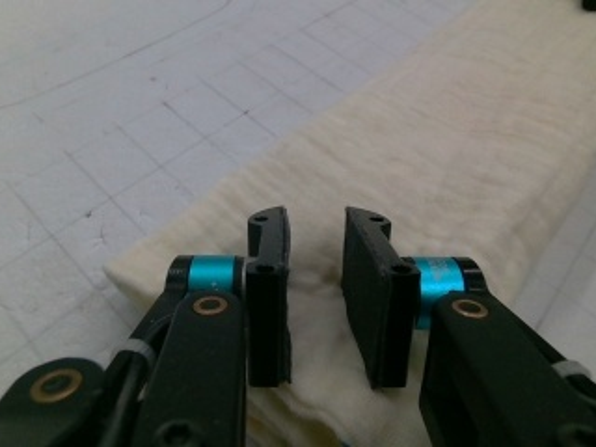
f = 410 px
> Need to know the nearer one: the spot at pixel x=302, y=233 or the spot at pixel x=108, y=133. Answer in a sentence.
Of the spot at pixel x=108, y=133 and the spot at pixel x=302, y=233, the one nearer the lens is the spot at pixel x=302, y=233.
> Need to know the nearer one: the spot at pixel x=153, y=23 or the spot at pixel x=509, y=328. Answer in a sentence.
Of the spot at pixel x=509, y=328 and the spot at pixel x=153, y=23, the one nearer the lens is the spot at pixel x=509, y=328.
> Need to know the nearer one: the spot at pixel x=179, y=86 or the spot at pixel x=164, y=170. Answer in a sentence.
Of the spot at pixel x=164, y=170 and the spot at pixel x=179, y=86, the one nearer the lens is the spot at pixel x=164, y=170.
> How far does the camera sit from the spot at pixel x=246, y=28? Answer in a sentence.
The distance between the camera and the spot at pixel x=246, y=28 comes out to 18.4 centimetres.
> The spot at pixel x=153, y=23 from the spot at pixel x=164, y=170, distance? Answer in a sentence.
The straight-line distance between the spot at pixel x=153, y=23 and the spot at pixel x=164, y=170 is 8.7 centimetres.
